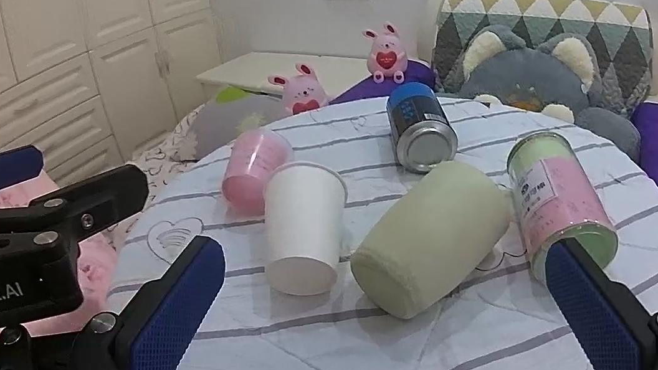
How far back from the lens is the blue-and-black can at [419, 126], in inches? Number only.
15.1
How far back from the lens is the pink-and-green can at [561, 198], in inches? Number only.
9.9
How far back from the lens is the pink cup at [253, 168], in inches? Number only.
13.6
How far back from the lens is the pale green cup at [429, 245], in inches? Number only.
9.2
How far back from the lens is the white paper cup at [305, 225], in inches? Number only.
10.3
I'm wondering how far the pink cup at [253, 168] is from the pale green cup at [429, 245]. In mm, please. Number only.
191
